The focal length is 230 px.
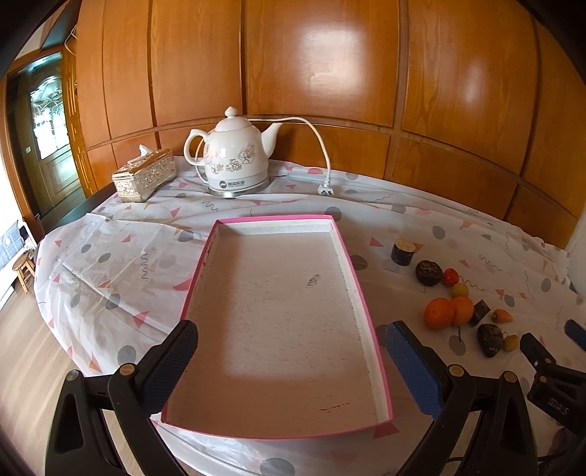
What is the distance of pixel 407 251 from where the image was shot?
0.988ft

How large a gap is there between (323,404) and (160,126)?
0.87 metres

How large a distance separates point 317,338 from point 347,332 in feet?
0.11

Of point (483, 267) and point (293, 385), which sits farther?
point (483, 267)

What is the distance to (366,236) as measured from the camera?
0.36 m

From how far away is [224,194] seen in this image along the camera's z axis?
1.567 ft

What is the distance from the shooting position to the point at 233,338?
22.0cm

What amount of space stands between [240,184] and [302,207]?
0.16 meters

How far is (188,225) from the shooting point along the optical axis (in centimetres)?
38.4

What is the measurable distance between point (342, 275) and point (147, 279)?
281mm

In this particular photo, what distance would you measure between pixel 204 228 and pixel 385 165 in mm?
430

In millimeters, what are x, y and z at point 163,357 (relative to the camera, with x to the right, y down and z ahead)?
(-50, 40, 71)

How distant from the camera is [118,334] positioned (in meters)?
0.21

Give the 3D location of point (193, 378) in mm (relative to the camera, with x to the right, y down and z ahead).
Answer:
(-95, 120, 182)

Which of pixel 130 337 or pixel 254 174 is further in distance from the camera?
pixel 254 174

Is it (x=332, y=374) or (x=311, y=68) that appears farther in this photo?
(x=311, y=68)

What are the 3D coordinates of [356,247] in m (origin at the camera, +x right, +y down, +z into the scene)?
(0.102, -0.013, 0.341)

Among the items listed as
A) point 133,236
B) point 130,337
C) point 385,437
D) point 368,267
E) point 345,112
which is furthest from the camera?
point 345,112

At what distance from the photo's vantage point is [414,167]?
45.7cm

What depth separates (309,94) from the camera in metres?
0.43

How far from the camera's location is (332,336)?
22.3 centimetres

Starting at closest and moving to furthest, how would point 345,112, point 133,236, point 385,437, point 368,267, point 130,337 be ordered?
point 385,437 < point 130,337 < point 368,267 < point 133,236 < point 345,112

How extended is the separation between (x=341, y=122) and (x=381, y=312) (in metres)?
0.44

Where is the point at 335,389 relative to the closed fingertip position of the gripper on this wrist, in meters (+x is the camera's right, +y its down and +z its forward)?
(0.041, 0.088, 0.048)

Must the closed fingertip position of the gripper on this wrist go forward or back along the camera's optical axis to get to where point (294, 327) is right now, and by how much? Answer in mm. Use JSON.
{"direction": "forward", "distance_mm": 101}

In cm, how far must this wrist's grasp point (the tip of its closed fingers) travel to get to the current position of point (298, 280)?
15.4

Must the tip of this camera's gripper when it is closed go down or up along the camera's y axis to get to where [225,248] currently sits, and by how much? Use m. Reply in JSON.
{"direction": "up", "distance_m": 0.045}
